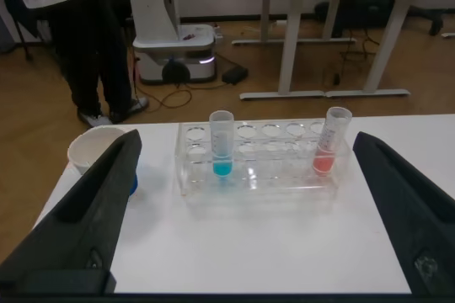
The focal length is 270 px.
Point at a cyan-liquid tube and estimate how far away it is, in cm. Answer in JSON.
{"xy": [222, 118], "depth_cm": 34.6}
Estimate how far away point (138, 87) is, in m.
2.02
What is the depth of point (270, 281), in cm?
31.1
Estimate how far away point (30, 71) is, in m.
2.23
